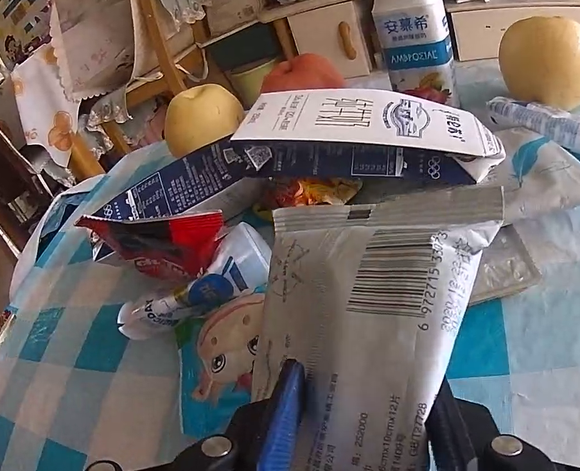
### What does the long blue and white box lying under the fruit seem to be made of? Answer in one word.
Cardboard

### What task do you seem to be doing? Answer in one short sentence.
I seem to be picking up or moving a silvery packet from a cluttered table.

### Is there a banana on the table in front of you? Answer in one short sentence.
No, I can't see a banana on the table.

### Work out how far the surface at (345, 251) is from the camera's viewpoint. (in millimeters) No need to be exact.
115 millimeters

